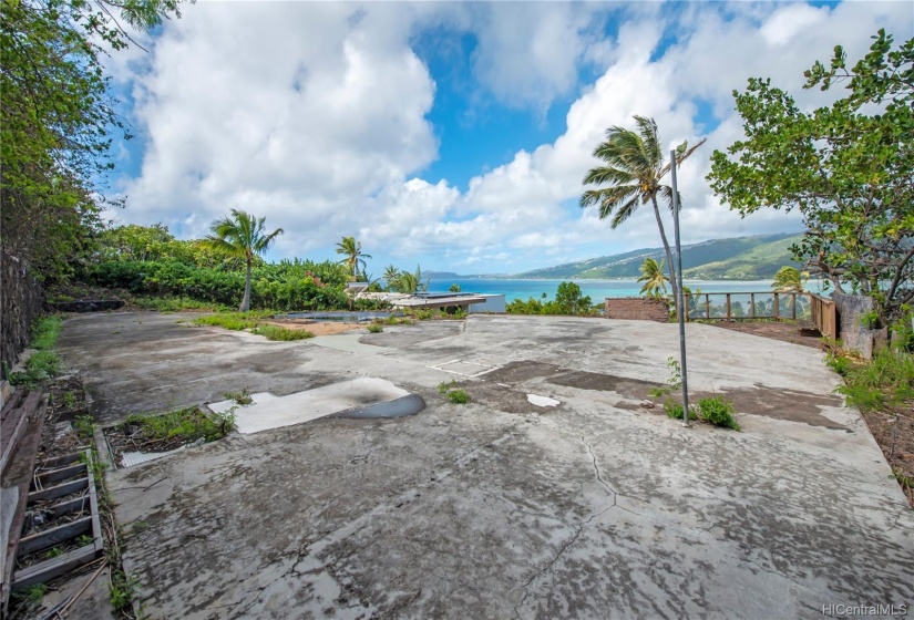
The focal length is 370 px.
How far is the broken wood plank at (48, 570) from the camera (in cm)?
178.0
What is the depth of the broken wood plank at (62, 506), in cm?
226.2
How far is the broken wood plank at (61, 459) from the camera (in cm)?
281.8
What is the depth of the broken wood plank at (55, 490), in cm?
239.3
